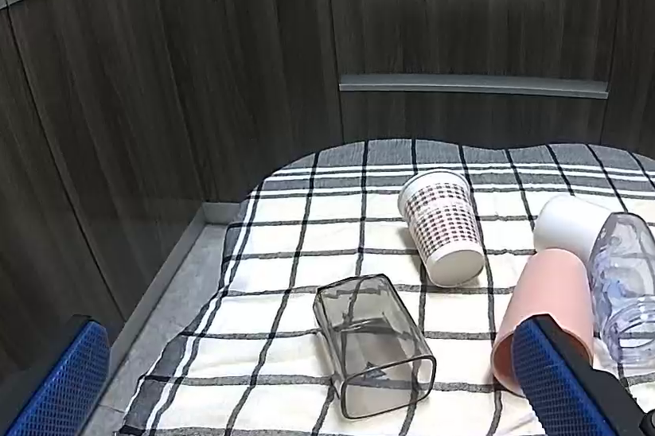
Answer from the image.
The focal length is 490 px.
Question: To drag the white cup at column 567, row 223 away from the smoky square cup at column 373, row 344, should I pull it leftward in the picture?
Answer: No.

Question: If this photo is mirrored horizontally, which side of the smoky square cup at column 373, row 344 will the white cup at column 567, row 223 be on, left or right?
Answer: Left.

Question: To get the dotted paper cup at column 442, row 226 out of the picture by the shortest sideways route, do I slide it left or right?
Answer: Right.

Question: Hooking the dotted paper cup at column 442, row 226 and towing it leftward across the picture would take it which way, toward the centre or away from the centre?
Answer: Toward the centre.

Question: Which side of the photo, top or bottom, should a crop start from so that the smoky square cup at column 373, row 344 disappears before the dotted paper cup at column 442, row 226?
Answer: Bottom.

